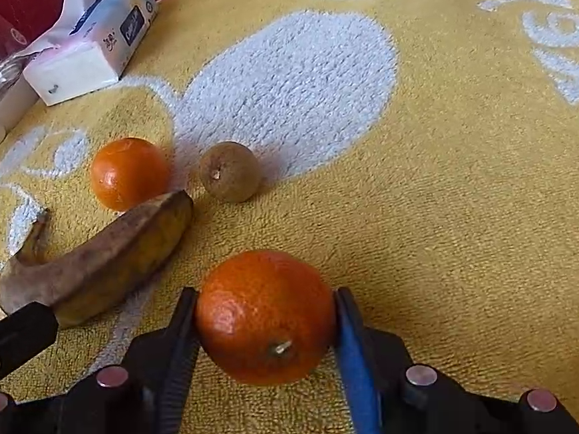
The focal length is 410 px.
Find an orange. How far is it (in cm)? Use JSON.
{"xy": [265, 309], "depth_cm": 9.9}
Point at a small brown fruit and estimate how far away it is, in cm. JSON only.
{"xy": [228, 171], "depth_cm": 16.8}
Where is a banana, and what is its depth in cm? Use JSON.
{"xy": [92, 279], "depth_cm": 15.4}
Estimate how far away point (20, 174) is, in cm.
26.6
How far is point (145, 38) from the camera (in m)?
0.359
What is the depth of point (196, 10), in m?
0.355
